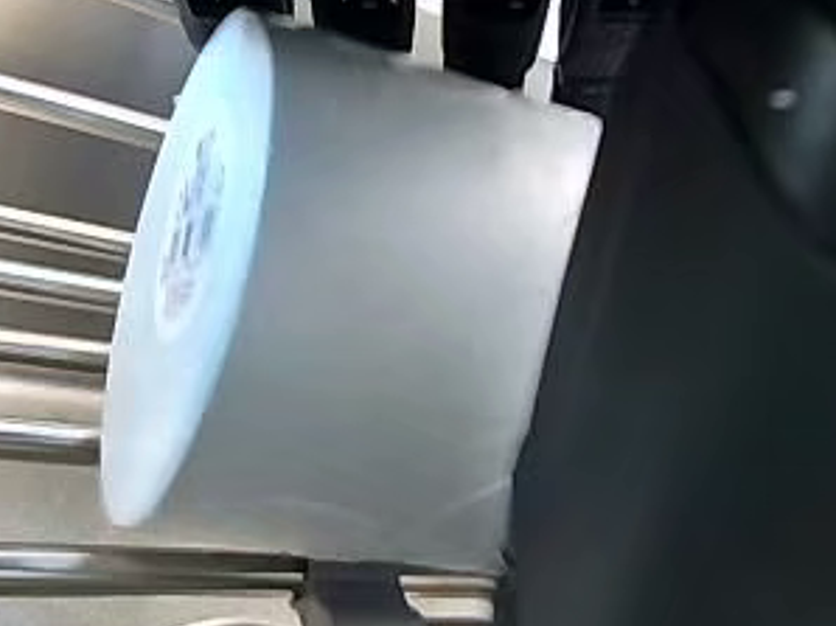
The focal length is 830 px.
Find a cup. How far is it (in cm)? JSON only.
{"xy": [326, 315], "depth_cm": 8.4}
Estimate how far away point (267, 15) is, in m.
0.104
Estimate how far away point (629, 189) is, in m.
0.061
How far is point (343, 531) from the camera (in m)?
0.094
